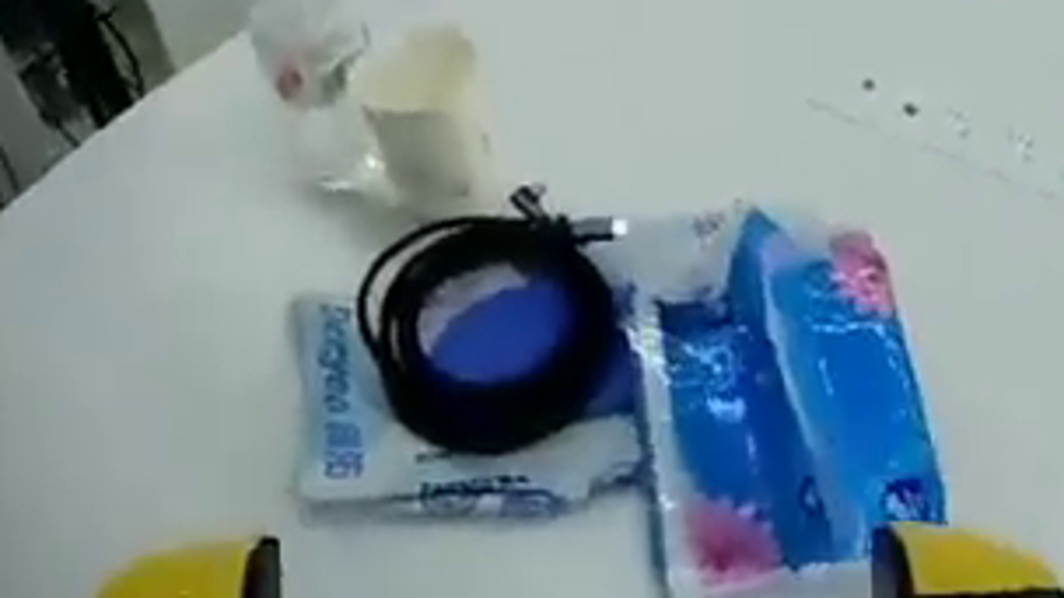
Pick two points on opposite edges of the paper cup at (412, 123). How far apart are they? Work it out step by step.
True size ≈ 4.8 cm
Edges: (374, 129), (478, 114)
Size in the image = √((478 - 374)² + (129 - 114)²) = 105 px
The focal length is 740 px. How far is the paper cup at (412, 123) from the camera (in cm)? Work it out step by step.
Depth = focal length · true size / size in the image = 740 · 4.8 / 105 = 33.8 cm
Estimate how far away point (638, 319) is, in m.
0.287
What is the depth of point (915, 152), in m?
0.379
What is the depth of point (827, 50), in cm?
45.6
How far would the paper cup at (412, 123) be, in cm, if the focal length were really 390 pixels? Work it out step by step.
Depth = focal length · true size / size in the image = 390 · 4.8 / 105 = 17.8 cm
